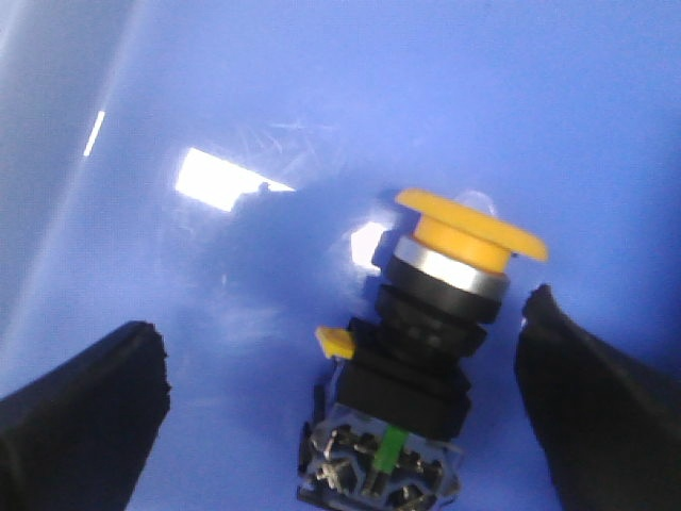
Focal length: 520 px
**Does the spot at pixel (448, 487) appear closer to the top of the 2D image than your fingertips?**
no

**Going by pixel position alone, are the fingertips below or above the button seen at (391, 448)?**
above

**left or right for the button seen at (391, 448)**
right

